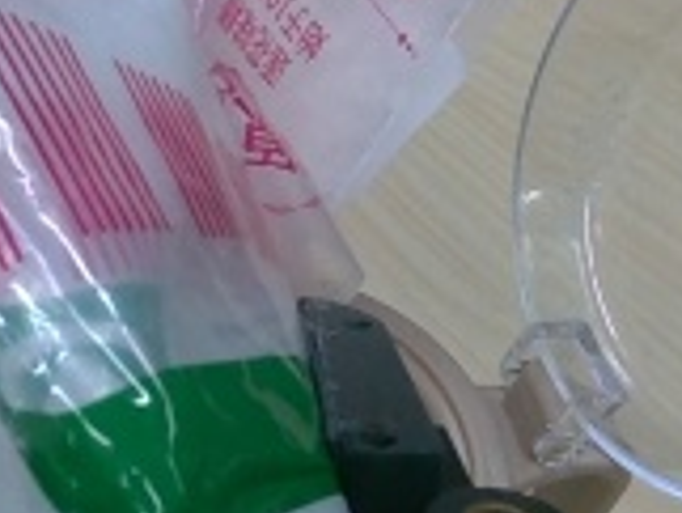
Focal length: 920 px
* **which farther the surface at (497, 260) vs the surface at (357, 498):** The surface at (497, 260)
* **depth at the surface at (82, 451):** 6.2 cm
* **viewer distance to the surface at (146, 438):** 6.4 cm
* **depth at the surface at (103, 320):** 6.5 cm
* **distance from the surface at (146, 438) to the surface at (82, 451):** 0.5 cm
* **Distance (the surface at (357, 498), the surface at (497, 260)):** 23.9 cm
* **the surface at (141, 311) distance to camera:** 6.7 cm
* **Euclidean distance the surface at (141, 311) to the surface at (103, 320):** 0.3 cm
